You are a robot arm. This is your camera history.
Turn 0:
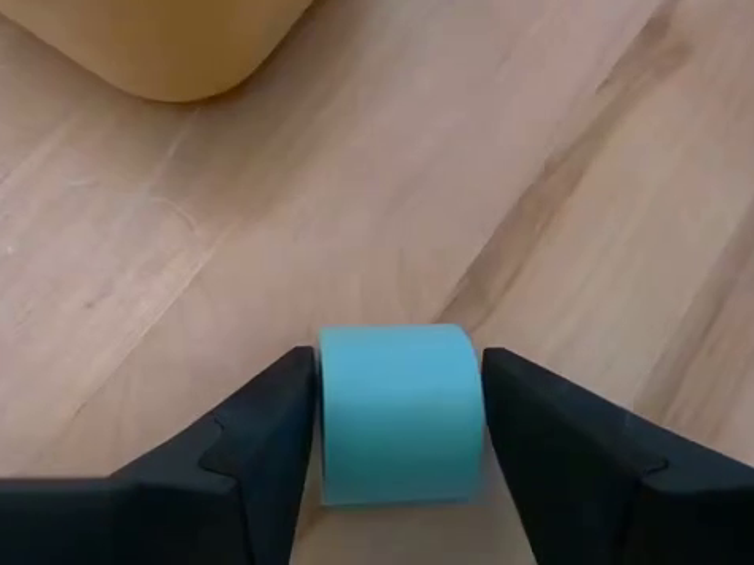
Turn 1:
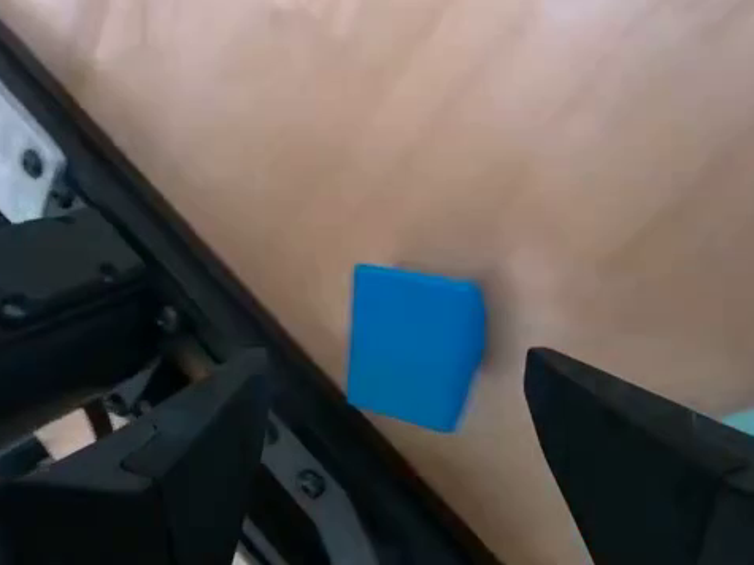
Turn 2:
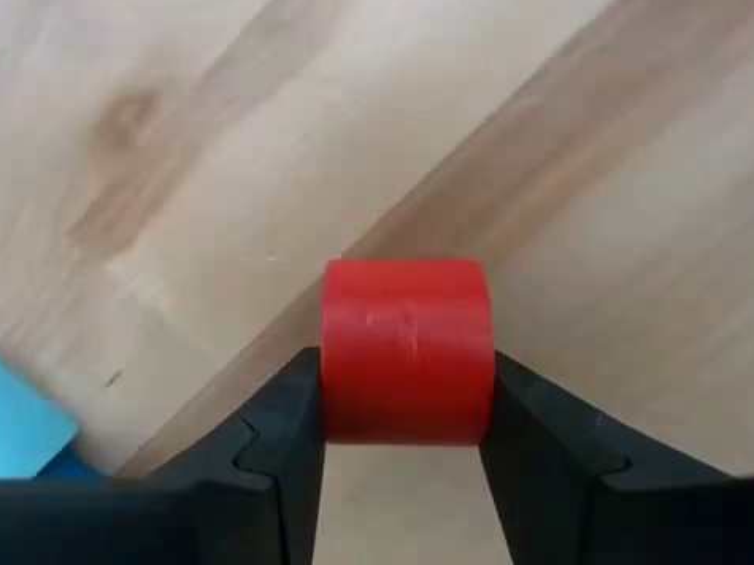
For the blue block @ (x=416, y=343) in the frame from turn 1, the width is three centimetres.
